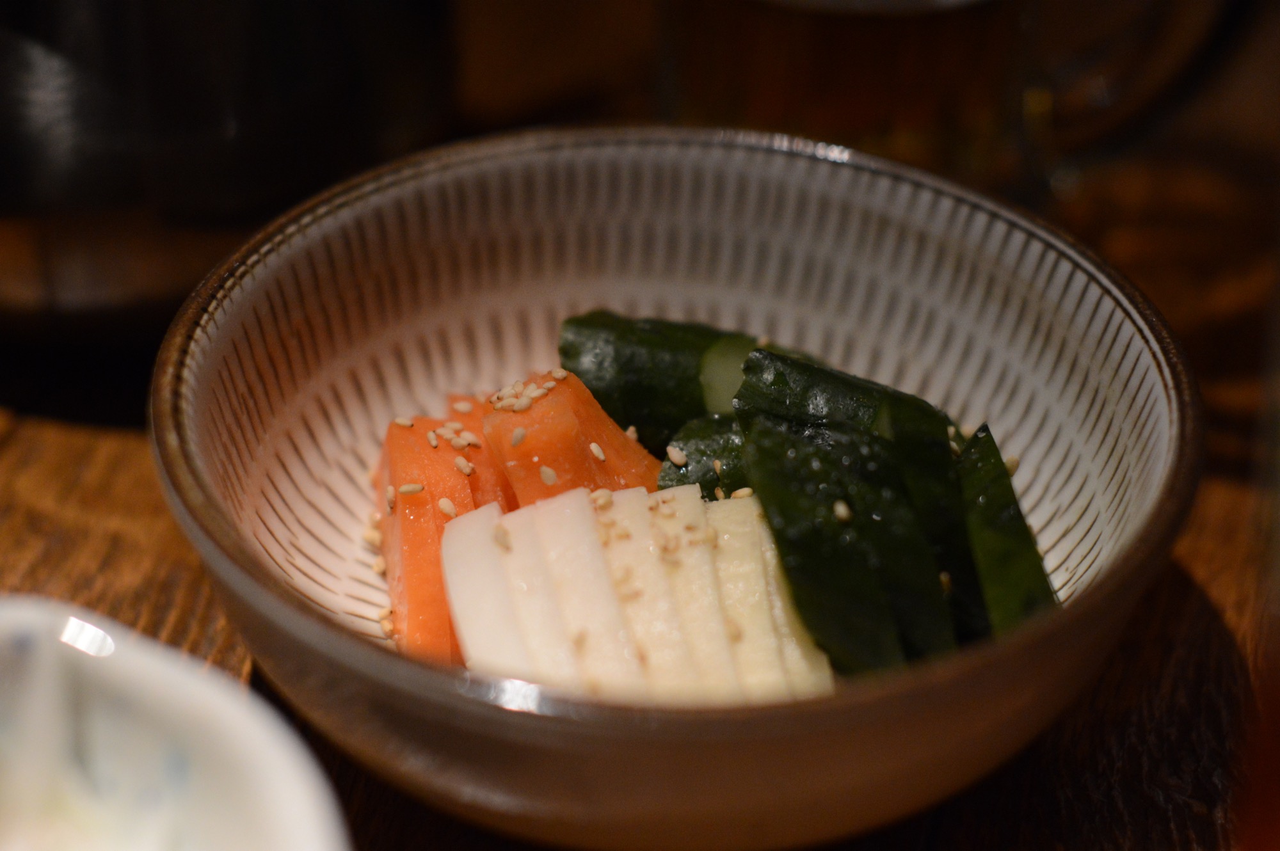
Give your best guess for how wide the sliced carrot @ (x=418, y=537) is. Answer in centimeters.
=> 1.3 cm.
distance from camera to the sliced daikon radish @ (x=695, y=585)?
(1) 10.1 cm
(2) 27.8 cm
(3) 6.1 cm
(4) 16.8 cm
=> (4)
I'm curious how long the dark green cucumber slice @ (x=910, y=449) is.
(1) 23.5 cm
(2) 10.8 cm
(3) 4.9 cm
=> (3)
